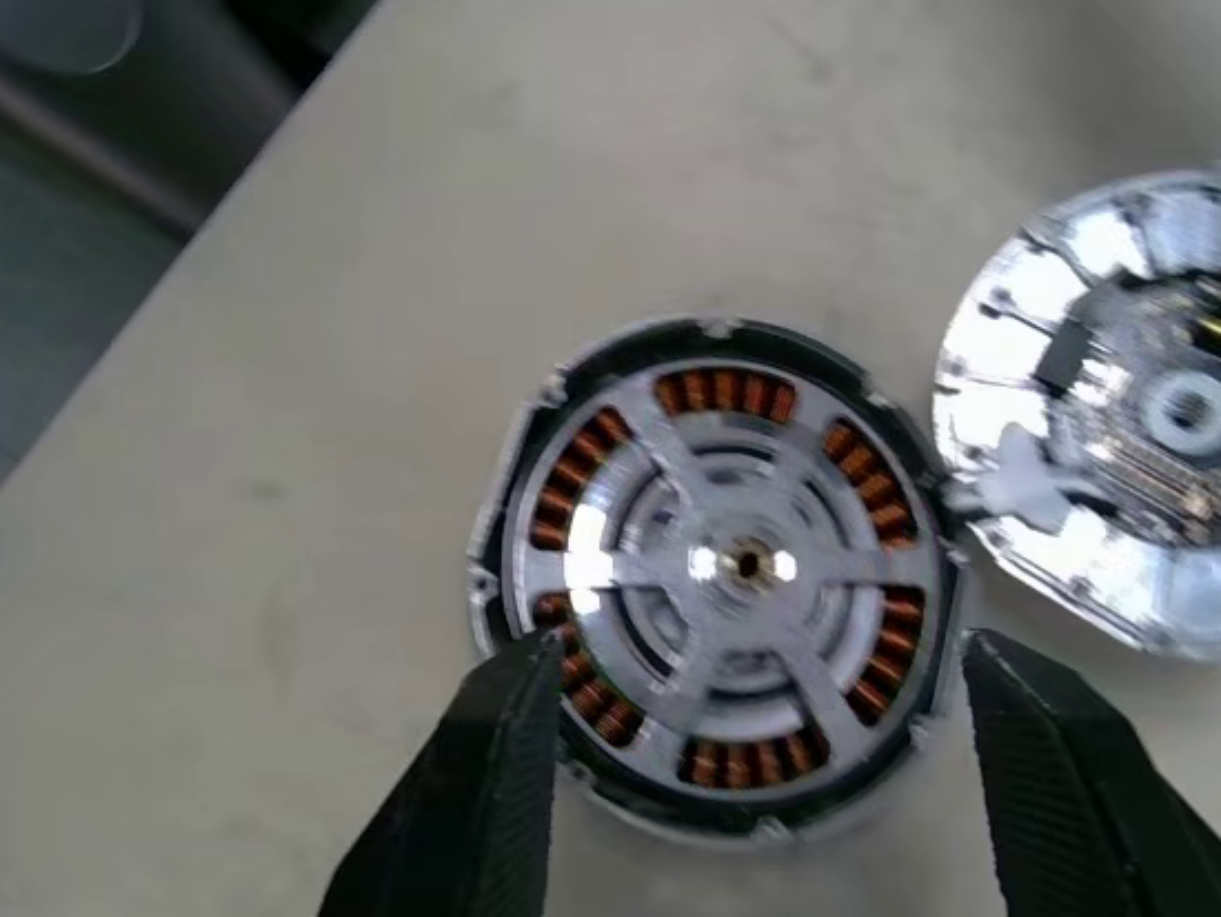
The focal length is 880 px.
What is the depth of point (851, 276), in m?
0.164
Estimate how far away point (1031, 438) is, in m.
0.133
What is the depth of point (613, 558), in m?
0.134
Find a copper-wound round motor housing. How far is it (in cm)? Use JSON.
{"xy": [715, 511], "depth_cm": 13.5}
